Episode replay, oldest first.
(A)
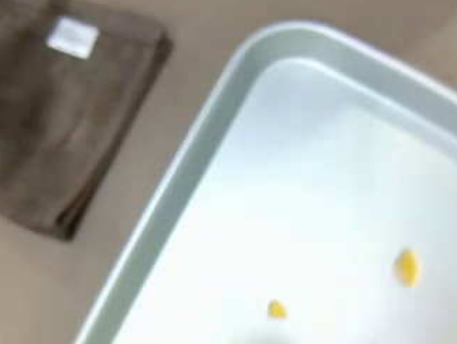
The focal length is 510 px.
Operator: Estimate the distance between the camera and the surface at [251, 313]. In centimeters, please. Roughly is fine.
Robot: 31
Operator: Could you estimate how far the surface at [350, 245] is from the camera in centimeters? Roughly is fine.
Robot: 32
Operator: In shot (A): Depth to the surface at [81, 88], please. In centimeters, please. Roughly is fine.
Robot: 34
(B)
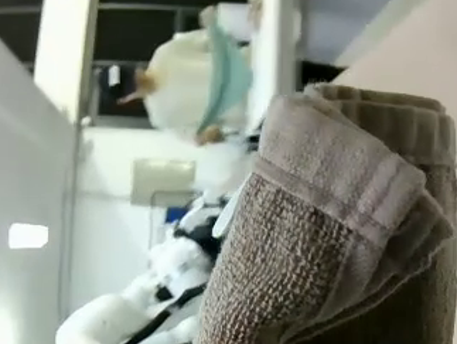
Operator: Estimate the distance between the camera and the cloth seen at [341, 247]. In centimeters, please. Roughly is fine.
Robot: 11
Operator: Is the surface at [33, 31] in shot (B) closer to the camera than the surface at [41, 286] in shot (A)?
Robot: No.
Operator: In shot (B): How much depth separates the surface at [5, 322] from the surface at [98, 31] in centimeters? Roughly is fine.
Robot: 208
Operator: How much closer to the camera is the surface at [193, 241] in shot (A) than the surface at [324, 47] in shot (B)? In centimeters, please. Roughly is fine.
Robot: 362
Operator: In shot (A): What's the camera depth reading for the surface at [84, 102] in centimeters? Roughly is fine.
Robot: 34
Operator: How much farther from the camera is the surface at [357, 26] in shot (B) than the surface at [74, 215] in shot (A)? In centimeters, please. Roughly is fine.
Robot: 302
